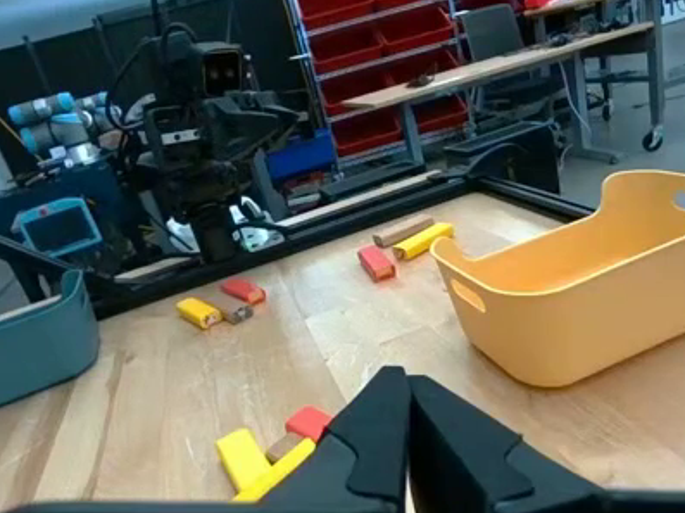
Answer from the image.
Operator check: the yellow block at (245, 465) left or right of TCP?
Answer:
From what I can see, left.
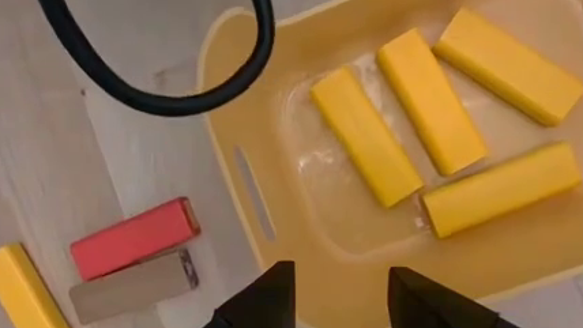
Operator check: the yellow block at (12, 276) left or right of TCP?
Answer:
From what I can see, left.
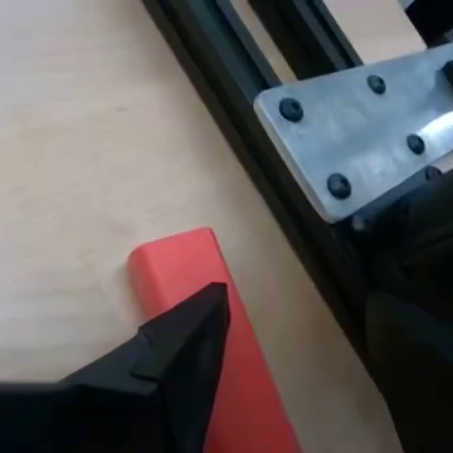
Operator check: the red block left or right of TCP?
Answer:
From what I can see, left.
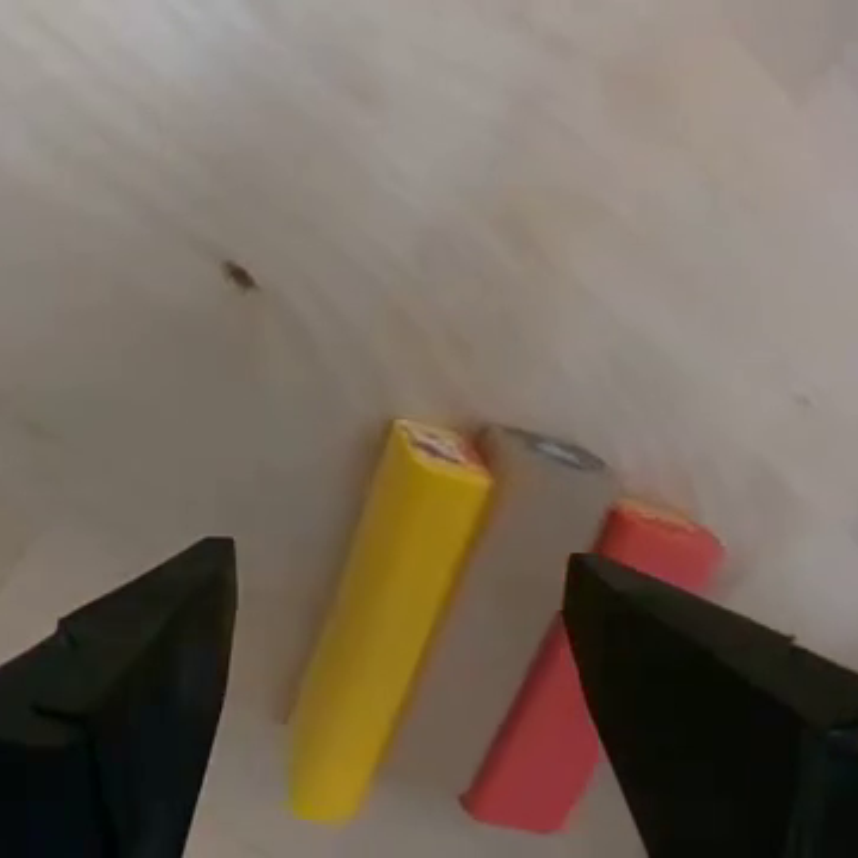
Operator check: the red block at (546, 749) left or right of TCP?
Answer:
From what I can see, right.
